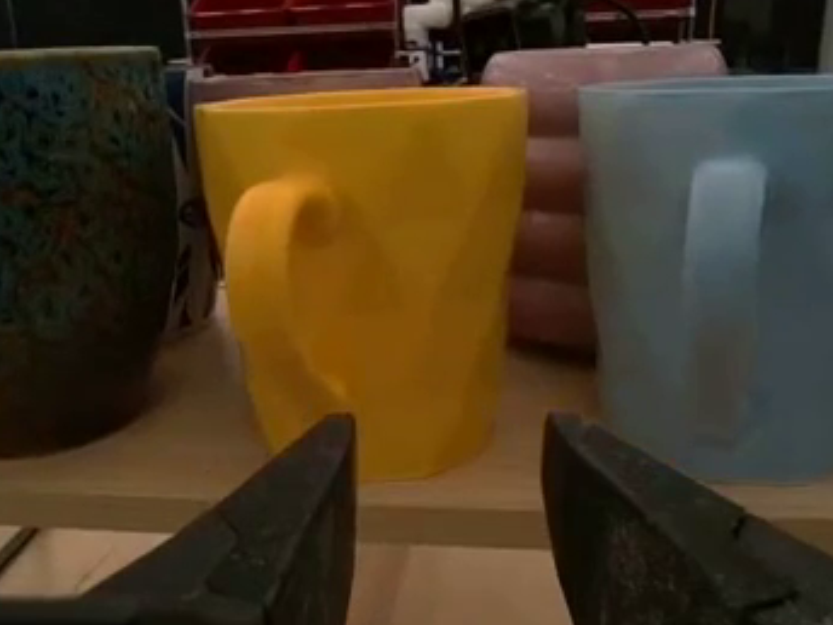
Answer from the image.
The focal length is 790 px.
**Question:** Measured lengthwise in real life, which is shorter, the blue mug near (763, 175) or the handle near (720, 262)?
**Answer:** the handle

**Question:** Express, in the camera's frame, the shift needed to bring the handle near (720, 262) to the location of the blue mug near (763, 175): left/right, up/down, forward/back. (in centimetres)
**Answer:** 1.1 cm right, 1.8 cm up, 0.4 cm forward

